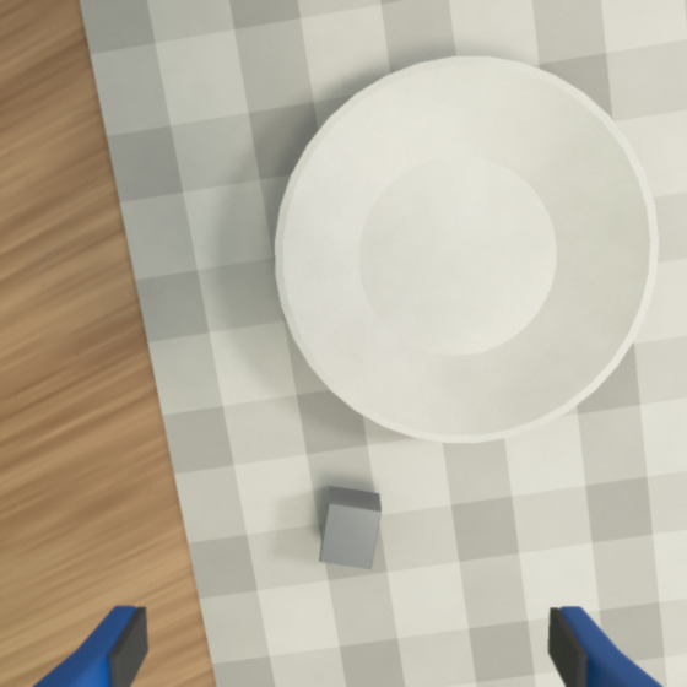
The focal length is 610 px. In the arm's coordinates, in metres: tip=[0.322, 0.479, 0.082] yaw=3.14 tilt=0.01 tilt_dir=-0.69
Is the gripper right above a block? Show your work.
Block: pixel (350, 528)
Going straight down, the gripper lands at: (348, 458)
Offset right in the image ~ 0.000 m
Offset up in the image ~ -0.022 m
Image right, in the arm's axes = (cos(yaw), sin(yaw)) = (cos(3.14), sin(3.14)) = (-1.000, 0.002)
Image up, in the arm's axes = (-sin(yaw), cos(yaw)) = (-0.002, -1.000)
Move = offset right * image right + offset up * image up = 0.000 * (-1.000, 0.002) + (-0.022) * (-0.002, -1.000) = (0.000, 0.022) m
Goal = tip + move = (0.322, 0.479) + (0.000, 0.022) = (0.322, 0.501) m
Length of the move = sqrt(0.000**2 + 0.022**2) = 0.022 m
Lined up (within 0.02 m)? 0.022 >= 0.02, so no
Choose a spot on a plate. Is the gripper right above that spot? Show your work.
Plate: pixel (466, 249)
Going straight down, the gripper lands at: (348, 458)
Offset right in the image ~ 0.047 m
Offset up in the image ~ 0.088 m
Image right, in the arm's axes = (cos(yaw), sin(yaw)) = (cos(3.14), sin(3.14)) = (-1.000, 0.002)
Image up, in the arm's axes = (-sin(yaw), cos(yaw)) = (-0.002, -1.000)
Move = offset right * image right + offset up * image up = 0.047 * (-1.000, 0.002) + 0.088 * (-0.002, -1.000) = (-0.047, -0.088) m
Goal = tip + move = (0.322, 0.479) + (-0.047, -0.088) = (0.275, 0.391) m
Length of the move = sqrt((-0.047)**2 + (-0.088)**2) = 0.100 m
Lined up (within 0.02 m)? 0.100 >= 0.02, so no
